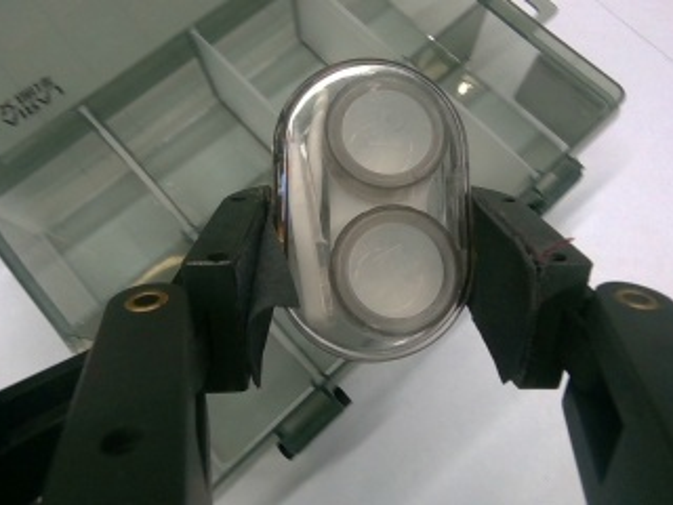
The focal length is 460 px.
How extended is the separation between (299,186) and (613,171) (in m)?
0.170

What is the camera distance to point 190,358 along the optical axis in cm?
6.5

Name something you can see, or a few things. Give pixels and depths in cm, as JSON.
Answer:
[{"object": "box", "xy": [57, 200], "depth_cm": 19.3}]

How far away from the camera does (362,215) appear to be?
0.281 ft

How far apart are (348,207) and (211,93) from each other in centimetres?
14.0

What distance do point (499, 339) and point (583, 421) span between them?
2.0 cm

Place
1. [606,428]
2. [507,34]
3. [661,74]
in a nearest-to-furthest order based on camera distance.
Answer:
1. [606,428]
2. [507,34]
3. [661,74]

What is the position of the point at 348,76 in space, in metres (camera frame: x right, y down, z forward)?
(0.002, -0.036, 0.092)

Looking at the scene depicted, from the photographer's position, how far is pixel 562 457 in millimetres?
165

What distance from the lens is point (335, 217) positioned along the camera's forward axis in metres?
0.087

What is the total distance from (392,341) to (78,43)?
0.724 ft

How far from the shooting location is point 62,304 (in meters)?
0.183

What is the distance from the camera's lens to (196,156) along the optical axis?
198 millimetres

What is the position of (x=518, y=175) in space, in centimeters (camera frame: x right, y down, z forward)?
(6.2, -2.6, 15.5)

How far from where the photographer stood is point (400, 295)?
8.3 cm

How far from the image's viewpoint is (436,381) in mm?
173

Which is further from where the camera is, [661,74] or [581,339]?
[661,74]

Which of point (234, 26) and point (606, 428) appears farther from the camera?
point (234, 26)
